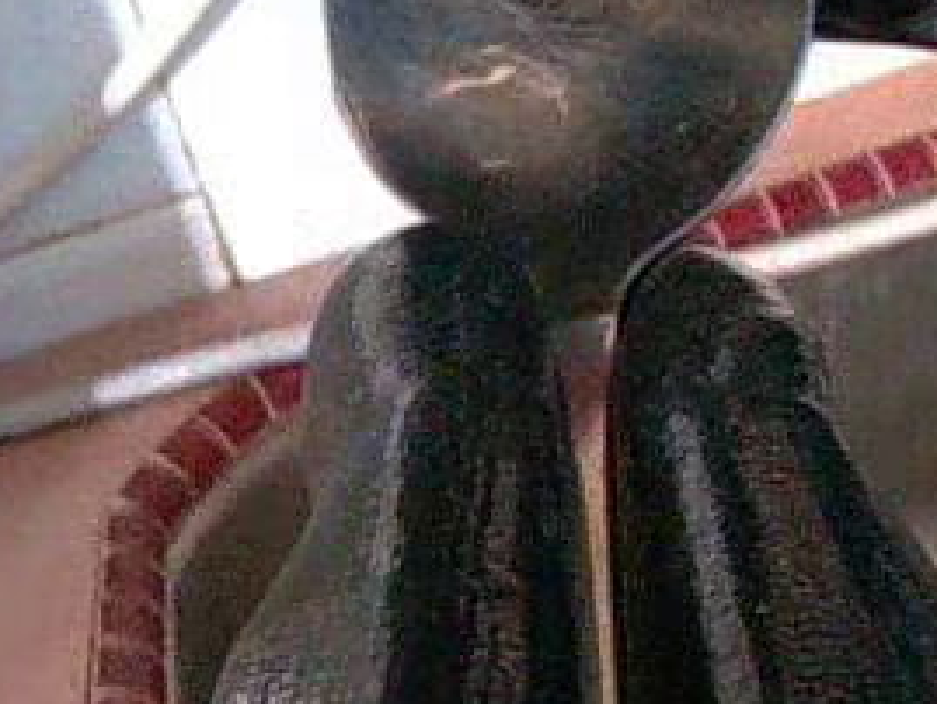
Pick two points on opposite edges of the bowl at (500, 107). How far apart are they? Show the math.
True size ≈ 3.4 cm
Edges: (331, 78), (753, 152)
Size in the image = √((753 - 331)² + (152 - 78)²) = 428 px
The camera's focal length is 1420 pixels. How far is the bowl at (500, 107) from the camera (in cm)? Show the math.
Distance = focal length · true size / size in the image = 1420 · 3.4 / 428 = 11.3 cm
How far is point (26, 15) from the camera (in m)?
0.45
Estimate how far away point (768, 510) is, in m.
0.07
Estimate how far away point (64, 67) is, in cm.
45.4
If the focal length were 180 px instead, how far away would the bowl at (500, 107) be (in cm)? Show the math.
Distance = focal length · true size / size in the image = 180 · 3.4 / 428 = 1.4 cm
